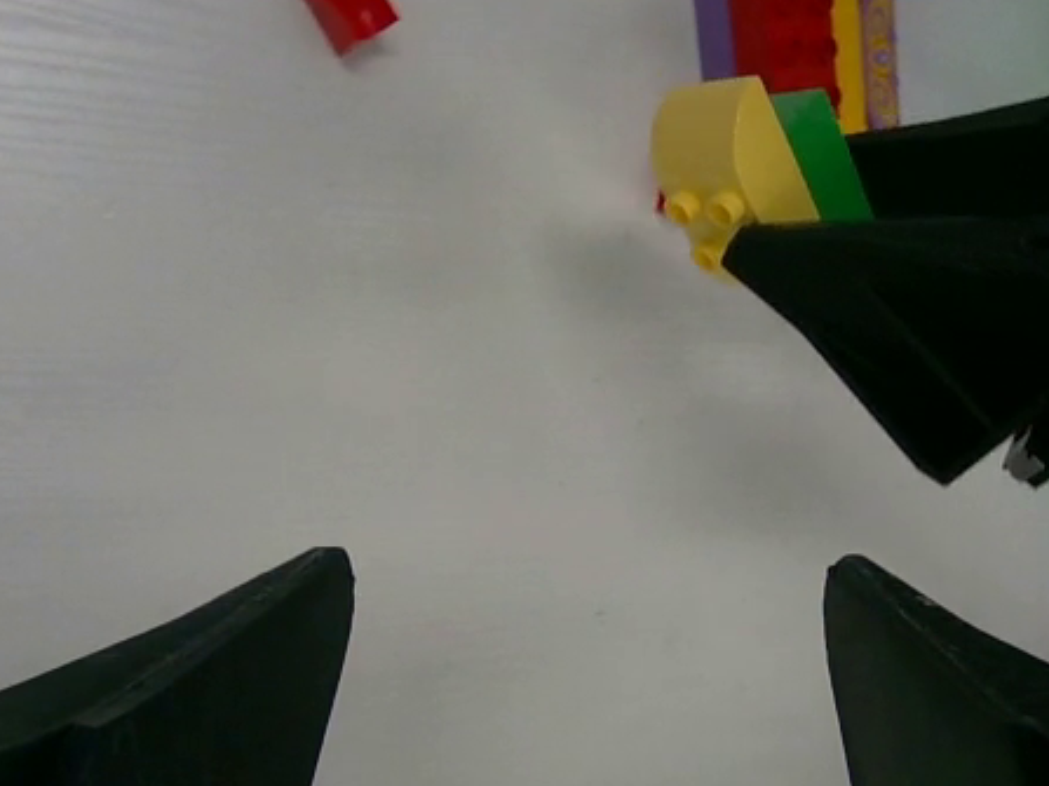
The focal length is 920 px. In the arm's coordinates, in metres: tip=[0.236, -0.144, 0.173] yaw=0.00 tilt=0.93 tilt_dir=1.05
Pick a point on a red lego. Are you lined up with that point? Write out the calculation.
Red lego: pixel (350, 5)
Spot straight below the gripper: (313, 470)
Error right in the picture ≈ 0.009 m
Error up in the picture ≈ 0.133 m
Picture right, in the arm's axes = (cos(yaw), sin(yaw)) = (cos(0.00), sin(0.00)) = (1.000, 0.000)
Picture up, in the arm's axes = (-sin(yaw), cos(yaw)) = (0.000, 1.000)
Move = error right × picture right + error up × picture up = 0.009 × (1.000, 0.000) + 0.133 × (0.000, 1.000) = (0.009, 0.133) m
Goal = tip + move = (0.236, -0.144) + (0.009, 0.133) = (0.245, -0.011) m
Distance to move = √(0.009² + 0.133²) = 0.133 m
Lined up (within 0.02 m)? 0.133 ≥ 0.02, so no
